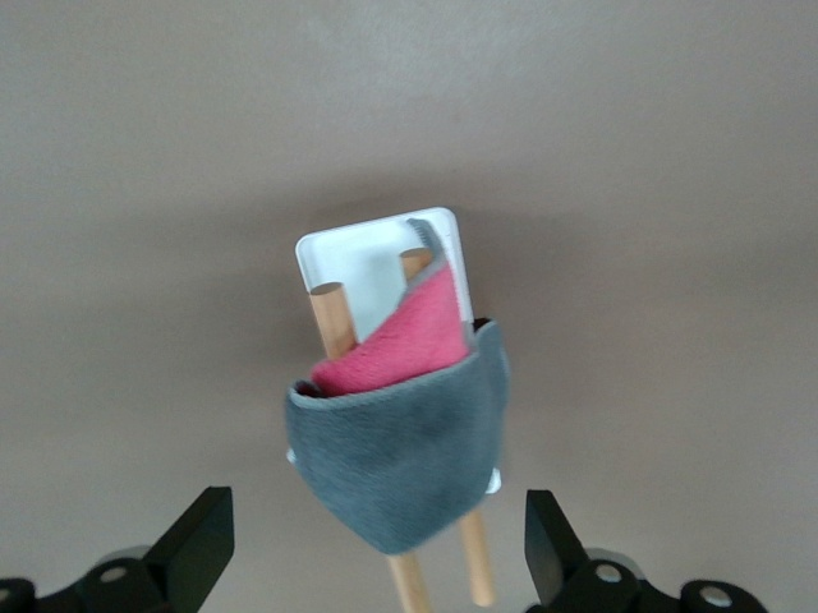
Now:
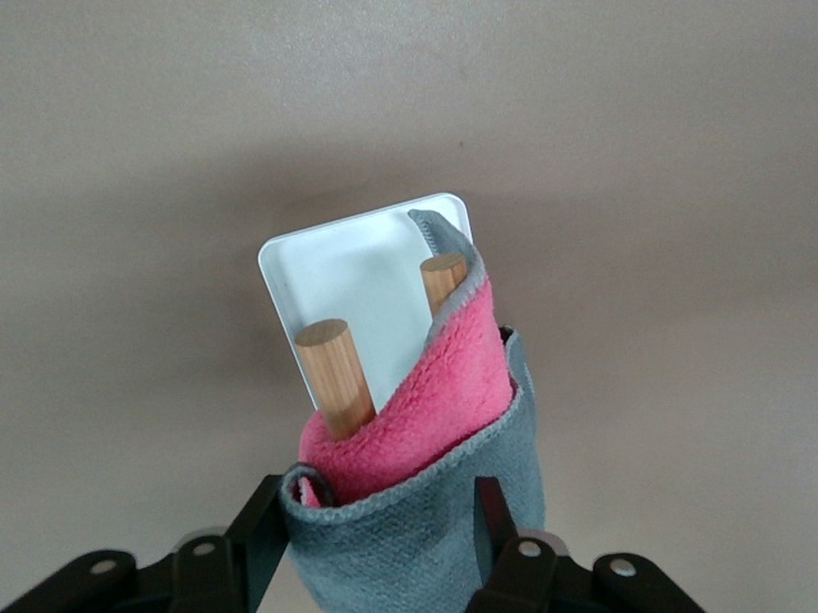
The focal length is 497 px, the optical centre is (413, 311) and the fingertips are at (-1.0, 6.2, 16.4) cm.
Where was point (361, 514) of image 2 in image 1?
[341, 406]
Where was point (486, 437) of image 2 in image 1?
[438, 377]
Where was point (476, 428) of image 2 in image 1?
[431, 368]
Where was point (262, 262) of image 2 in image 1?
[298, 251]
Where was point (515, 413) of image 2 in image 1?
[466, 366]
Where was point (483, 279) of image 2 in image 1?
[443, 266]
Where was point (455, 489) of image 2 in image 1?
[413, 410]
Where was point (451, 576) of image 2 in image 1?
[408, 474]
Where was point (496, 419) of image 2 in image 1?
[448, 366]
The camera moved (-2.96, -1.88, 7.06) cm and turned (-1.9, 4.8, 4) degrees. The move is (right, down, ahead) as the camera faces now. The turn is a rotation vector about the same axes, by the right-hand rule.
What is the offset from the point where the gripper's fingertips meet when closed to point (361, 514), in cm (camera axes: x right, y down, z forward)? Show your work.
In image 1: (341, 406)
Lens distortion: small
Corrected for the turn = (341, 406) rotated by (1.9, -4.8, -4) degrees = (305, 397)
Shift in y = 397 - 514 = -117 px
Pixels from centre = 397 - 311 = 86 px
Depth = (focal length * move down - pixels from centre * move ahead) / shift = (497 * (-1.88) - 86 * 7.06) / (-117) = (-934.36 - 607.16) / (-117) = -1541.52 / (-117) = 13.2 cm
Right of the camera = (x - centre x) * depth / focal length = (361 - 413) * 13.2 / 497 = -1.4 cm
Down from the camera = (y - centre y) * depth / focal length = (514 - 311) * 13.2 / 497 = 5.4 cm
Offset = (right, down, depth) - fingertips = (-1.4, 5.4, 13.2) - (-1.0, 6.2, 16.4) = (-0.4, -0.8, -3.2) cm
Would closing now pinch that exact spot? maybe
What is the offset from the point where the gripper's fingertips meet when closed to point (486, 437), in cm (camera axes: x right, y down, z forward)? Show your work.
In image 1: (438, 377)
Lens distortion: small
Corrected for the turn = (438, 377) rotated by (1.9, -4.8, -4) degrees = (400, 360)
Shift in x = 400 - 486 = -86 px
Pixels from centre = 400 - 413 = -13 px
Depth = (focal length * move right - pixels from centre * move ahead) / shift = (497 * (-2.96) - (-13) * 7.06) / (-86) = (-1471.12 - (-91.78)) / (-86) = -1379.34 / (-86) = 16.0 cm
Right of the camera = (x - centre x) * depth / focal length = (486 - 413) * 16.0 / 497 = 2.4 cm
Down from the camera = (y - centre y) * depth / focal length = (437 - 311) * 16.0 / 497 = 4.1 cm
Offset = (right, down, depth) - fingertips = (2.4, 4.1, 16.0) - (-1.0, 6.2, 16.4) = (3.4, -2.1, -0.4) cm
Would closing now pinch that exact spot? no
